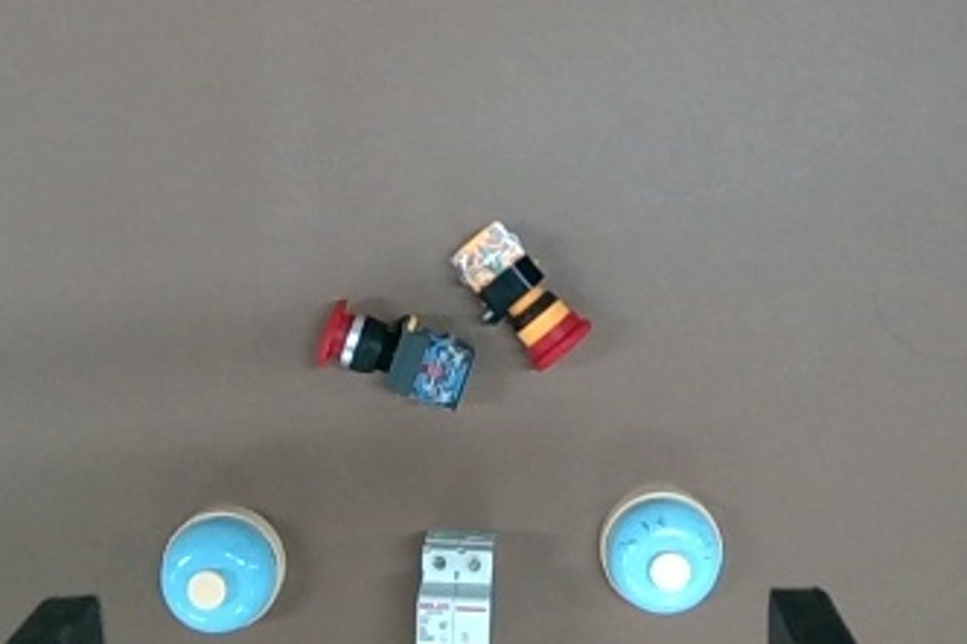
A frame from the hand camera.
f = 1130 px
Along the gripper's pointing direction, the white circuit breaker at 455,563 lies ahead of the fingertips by 39cm.
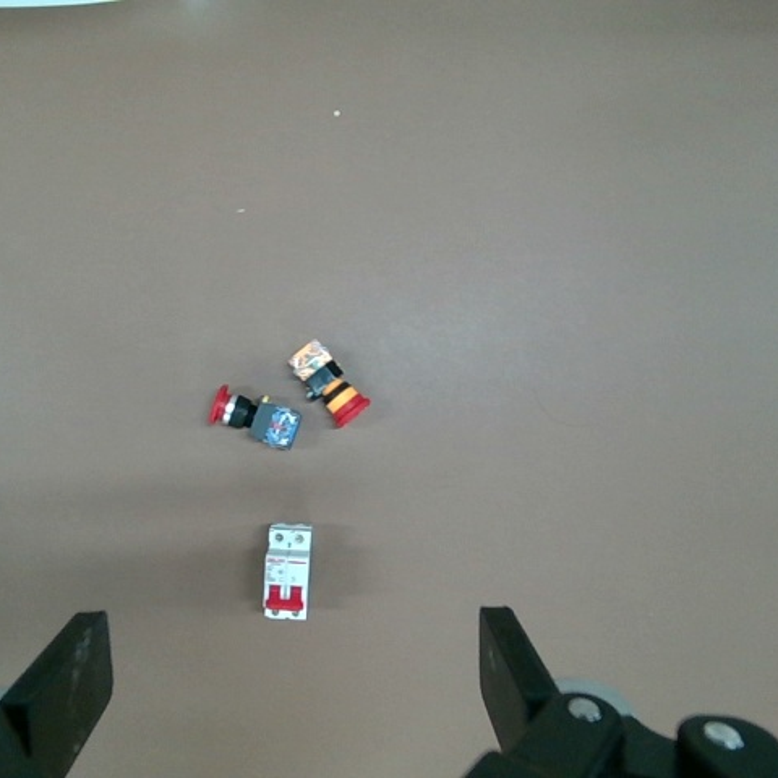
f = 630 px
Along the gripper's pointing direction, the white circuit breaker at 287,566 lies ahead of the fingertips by 34cm.
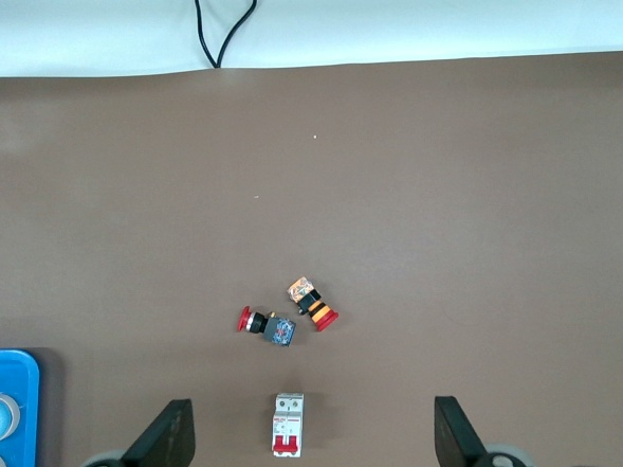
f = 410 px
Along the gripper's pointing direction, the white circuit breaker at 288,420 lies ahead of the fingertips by 35cm.
